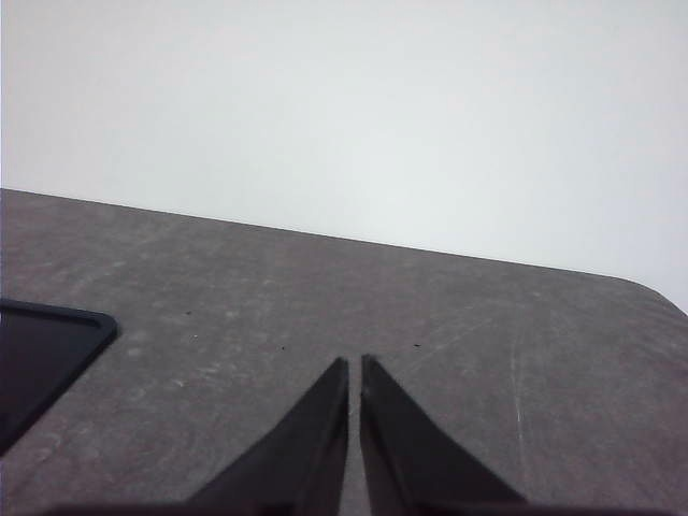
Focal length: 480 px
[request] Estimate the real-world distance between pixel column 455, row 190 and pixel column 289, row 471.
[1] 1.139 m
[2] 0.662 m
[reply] [2]
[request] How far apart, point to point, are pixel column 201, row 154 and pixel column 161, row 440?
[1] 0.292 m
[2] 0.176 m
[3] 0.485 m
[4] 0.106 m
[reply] [3]
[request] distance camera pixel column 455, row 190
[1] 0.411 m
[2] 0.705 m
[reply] [2]
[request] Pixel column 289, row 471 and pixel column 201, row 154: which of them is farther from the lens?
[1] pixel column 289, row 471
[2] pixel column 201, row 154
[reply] [2]
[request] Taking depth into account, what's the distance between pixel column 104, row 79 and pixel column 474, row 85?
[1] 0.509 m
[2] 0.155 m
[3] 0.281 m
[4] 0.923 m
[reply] [1]
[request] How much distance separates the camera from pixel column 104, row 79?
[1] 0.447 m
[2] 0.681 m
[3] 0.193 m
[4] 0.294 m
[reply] [2]
